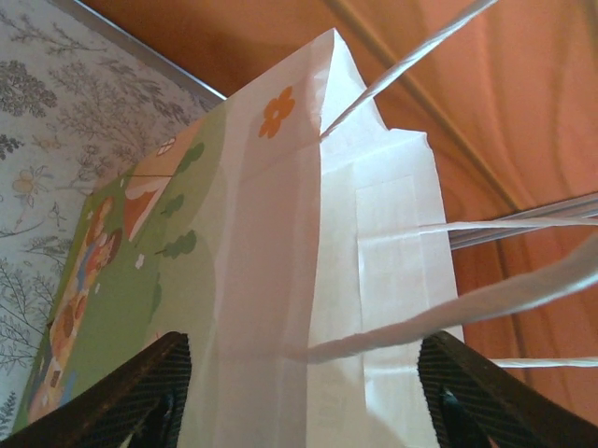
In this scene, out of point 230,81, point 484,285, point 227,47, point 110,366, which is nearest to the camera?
point 110,366

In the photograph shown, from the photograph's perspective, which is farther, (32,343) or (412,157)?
(32,343)

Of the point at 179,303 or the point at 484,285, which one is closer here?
the point at 179,303

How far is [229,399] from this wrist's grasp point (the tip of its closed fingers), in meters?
0.04

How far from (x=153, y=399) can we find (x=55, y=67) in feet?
1.22

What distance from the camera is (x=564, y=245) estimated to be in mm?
737

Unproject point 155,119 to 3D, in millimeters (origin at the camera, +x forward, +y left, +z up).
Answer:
(399, 158, 115)

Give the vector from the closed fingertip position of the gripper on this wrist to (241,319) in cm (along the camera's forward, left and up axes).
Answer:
(3.4, 2.2, -0.1)

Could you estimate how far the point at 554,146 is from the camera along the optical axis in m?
0.60

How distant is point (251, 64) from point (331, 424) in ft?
1.40

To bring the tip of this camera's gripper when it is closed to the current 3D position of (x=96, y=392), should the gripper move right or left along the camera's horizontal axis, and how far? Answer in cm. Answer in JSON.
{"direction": "left", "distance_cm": 3.7}

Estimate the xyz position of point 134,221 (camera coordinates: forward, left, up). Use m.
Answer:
(0.230, 0.104, 0.001)

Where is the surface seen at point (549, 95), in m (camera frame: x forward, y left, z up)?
(0.505, -0.351, 0.179)

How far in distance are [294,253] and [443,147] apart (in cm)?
57.3

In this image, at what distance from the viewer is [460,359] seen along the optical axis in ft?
0.24

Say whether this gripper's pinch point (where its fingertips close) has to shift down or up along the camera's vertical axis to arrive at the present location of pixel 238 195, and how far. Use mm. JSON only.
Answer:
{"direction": "up", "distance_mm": 45}

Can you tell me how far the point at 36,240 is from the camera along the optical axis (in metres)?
0.29

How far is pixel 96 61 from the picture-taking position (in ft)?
1.20

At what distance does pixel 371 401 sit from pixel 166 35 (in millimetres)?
443

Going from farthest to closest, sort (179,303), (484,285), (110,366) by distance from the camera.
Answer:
(484,285)
(110,366)
(179,303)

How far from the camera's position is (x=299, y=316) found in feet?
0.36

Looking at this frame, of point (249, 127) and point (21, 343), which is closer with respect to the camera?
point (249, 127)

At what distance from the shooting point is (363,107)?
0.19 metres

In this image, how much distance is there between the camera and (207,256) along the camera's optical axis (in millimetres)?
159

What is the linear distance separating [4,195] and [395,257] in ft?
0.97

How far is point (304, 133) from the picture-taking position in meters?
0.14

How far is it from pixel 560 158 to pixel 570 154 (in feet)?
0.05
